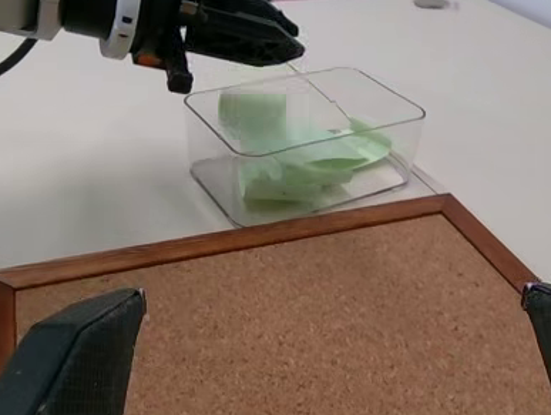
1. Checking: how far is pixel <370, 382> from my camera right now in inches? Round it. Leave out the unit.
10
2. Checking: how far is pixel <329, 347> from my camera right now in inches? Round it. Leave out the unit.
10
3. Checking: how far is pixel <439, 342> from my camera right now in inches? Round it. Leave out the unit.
11
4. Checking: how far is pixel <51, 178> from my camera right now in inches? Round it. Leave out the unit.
15
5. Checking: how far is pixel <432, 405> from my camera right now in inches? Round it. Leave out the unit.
9
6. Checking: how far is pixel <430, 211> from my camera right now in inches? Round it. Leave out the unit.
14
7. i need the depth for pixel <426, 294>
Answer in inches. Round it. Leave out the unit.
12
